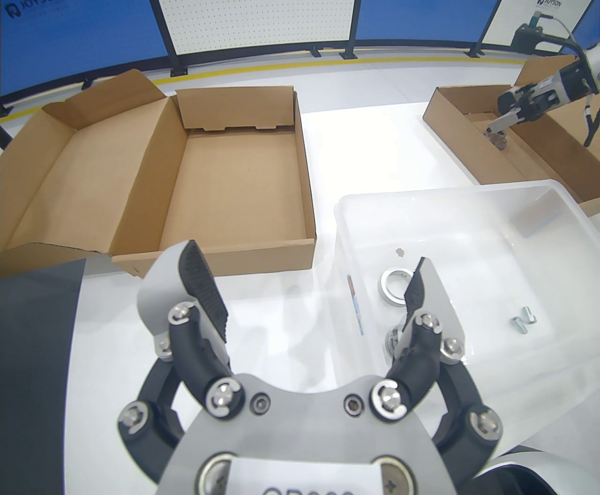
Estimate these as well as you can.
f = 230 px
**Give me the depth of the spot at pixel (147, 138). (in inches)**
Roughly 12.4 inches.

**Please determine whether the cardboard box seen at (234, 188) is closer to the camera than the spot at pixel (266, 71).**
Yes.

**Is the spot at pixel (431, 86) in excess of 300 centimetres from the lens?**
No.

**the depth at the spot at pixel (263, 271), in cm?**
Roughly 28.0 centimetres.

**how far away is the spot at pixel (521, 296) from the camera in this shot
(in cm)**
Roughly 27.4 centimetres.

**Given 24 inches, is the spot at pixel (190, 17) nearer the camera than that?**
No.

